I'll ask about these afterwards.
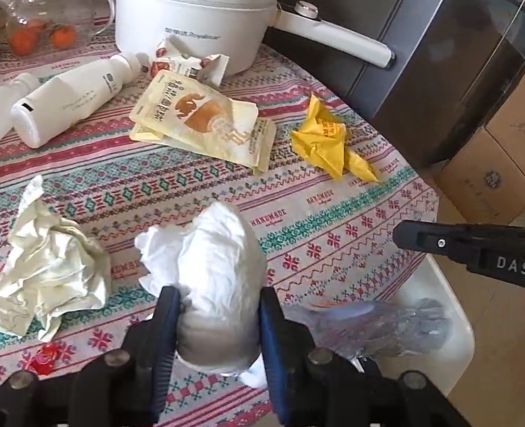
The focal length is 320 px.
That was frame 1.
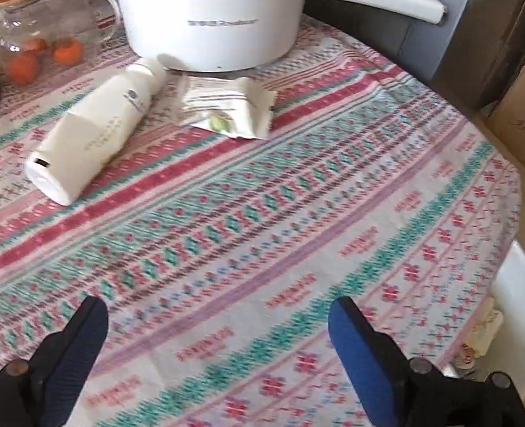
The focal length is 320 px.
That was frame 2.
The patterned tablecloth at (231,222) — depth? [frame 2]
It's roughly 9.6 in from the lens.

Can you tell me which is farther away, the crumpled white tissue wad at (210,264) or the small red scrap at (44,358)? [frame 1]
My answer is the small red scrap.

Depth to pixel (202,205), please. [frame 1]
11.2 in or so.

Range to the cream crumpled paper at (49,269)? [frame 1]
Approximately 6.5 in.

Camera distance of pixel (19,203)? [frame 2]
8.8 in or so.

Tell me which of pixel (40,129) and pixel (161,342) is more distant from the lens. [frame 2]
The more distant is pixel (40,129).

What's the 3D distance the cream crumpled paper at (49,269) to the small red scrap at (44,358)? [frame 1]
Roughly 2.5 in.

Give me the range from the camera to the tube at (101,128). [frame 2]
9.4 in from the camera.

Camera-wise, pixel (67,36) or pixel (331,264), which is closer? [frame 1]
Pixel (331,264), it seems.

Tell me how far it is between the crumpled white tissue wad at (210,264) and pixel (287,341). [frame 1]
It's about 1.7 in.

